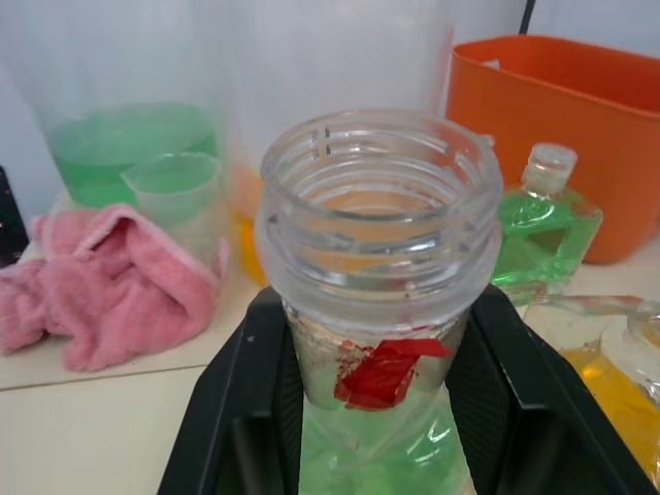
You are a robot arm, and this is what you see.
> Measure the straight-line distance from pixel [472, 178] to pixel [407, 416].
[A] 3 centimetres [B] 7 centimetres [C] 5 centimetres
[C]
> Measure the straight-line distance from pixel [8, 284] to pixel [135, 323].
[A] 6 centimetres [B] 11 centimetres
[B]
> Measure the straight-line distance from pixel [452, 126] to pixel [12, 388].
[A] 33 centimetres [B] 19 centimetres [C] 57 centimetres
[A]
